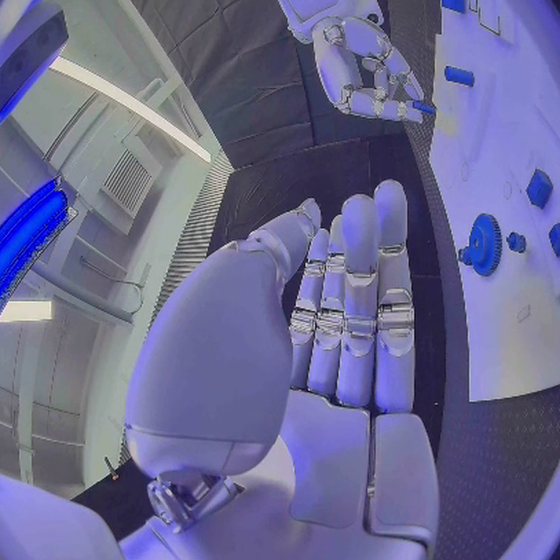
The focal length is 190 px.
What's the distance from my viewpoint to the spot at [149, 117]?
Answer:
Approximately 1.0 m
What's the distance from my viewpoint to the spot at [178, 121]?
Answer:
Approximately 2.0 m
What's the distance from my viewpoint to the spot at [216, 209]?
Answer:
Approximately 1.4 m
